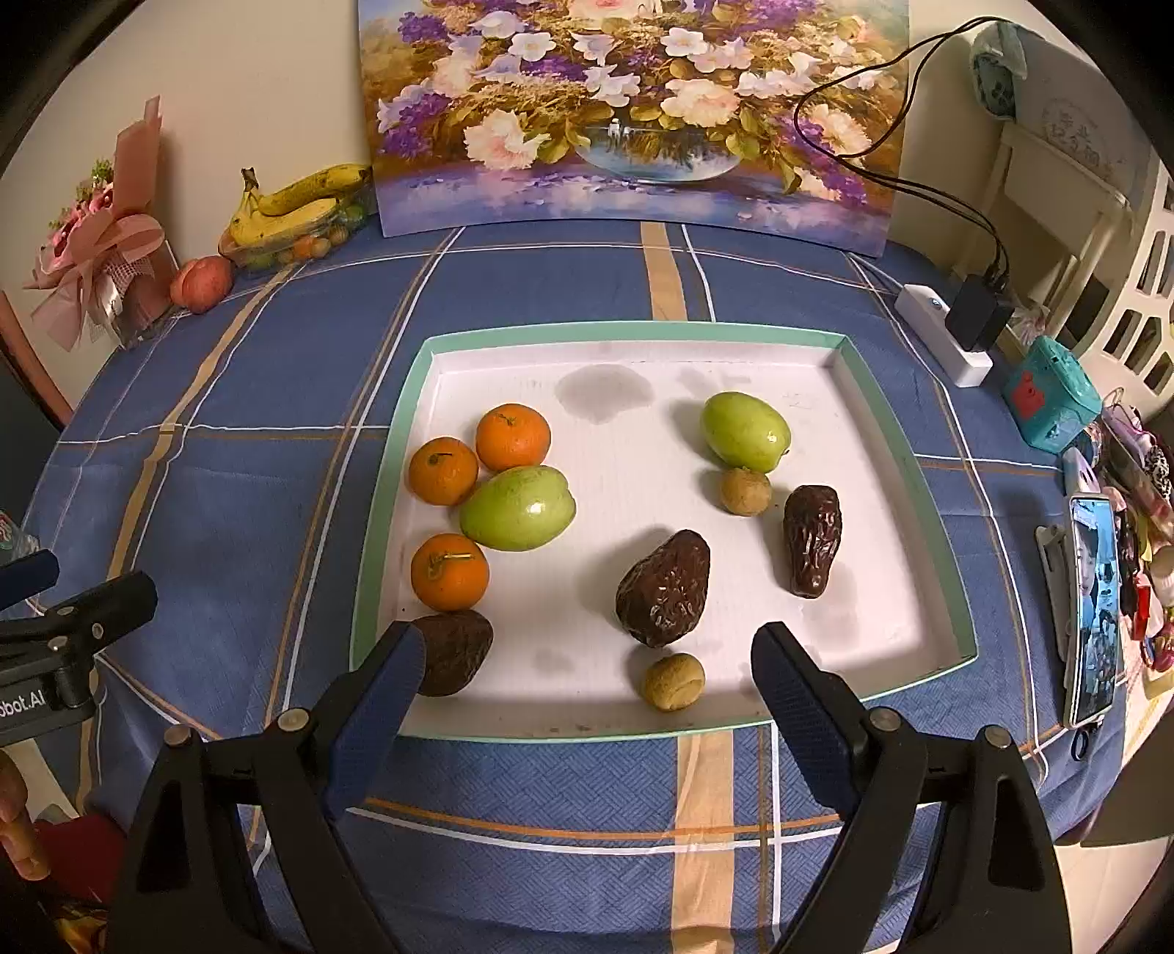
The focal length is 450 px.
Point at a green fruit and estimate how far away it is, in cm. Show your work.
Pixel: (523, 508)
Edges: (463, 532), (568, 489)
Apparent size = √((568 − 463)² + (532 − 489)²) = 113 px
True size ≈ 5.1 cm
Distance from the camera = focal length × true size ÷ apparent size = 450 × 5.1 ÷ 113 = 20.3 cm
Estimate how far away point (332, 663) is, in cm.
18.8
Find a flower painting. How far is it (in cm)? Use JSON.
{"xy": [613, 147], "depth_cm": 34.5}
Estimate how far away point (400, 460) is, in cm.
22.7
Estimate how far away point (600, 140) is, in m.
0.340
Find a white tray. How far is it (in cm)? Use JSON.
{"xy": [621, 392], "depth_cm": 27.0}
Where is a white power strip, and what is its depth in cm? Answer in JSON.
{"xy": [919, 303], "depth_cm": 30.8}
